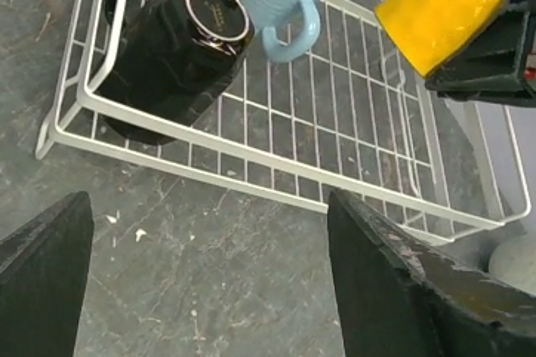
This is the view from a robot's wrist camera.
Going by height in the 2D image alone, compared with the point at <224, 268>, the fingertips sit higher.
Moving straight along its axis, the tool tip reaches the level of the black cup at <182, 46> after 18cm.
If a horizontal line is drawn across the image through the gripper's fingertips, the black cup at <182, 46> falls above it.
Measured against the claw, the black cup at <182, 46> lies left.
